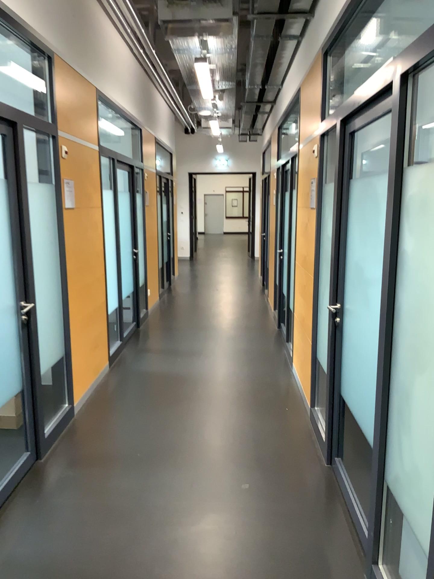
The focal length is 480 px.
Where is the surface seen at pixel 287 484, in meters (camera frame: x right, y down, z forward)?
(0.41, 1.15, 2.75)

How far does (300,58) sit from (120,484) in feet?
11.8

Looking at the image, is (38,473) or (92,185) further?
(92,185)

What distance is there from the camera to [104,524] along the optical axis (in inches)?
95.2

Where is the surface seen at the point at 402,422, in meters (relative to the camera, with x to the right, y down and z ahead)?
(0.66, 0.50, 1.72)

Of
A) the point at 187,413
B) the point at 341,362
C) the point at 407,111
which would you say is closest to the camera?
the point at 407,111

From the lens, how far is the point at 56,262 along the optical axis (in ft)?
11.1

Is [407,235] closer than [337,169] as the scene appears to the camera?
Yes

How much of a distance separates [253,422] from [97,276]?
1.84 m

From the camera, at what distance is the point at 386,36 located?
3.54m

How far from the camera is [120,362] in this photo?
4.83 metres

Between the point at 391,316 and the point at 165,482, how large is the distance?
5.51 feet

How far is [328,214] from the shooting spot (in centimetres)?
323

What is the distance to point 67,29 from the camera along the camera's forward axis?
11.9 ft

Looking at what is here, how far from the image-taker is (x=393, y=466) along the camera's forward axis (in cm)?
177

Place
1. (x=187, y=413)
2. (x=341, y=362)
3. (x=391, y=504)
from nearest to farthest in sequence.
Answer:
(x=391, y=504) < (x=341, y=362) < (x=187, y=413)

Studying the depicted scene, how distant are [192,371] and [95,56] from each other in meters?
2.96

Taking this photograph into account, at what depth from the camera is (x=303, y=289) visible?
12.9 ft

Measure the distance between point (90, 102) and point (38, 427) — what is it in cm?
267

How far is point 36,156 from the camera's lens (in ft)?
10.4

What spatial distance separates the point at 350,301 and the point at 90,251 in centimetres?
236

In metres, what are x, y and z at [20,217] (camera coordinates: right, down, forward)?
(-1.12, -0.38, 2.77)

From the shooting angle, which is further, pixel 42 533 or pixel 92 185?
pixel 92 185
